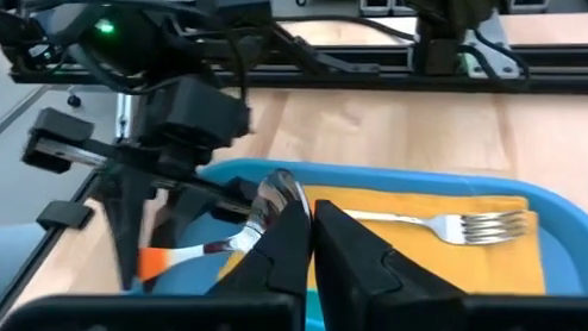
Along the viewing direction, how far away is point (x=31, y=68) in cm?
Estimated at 55.6 cm.
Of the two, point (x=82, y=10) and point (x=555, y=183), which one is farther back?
That's point (x=555, y=183).
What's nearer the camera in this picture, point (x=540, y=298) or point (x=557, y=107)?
Point (x=540, y=298) is nearer the lens.
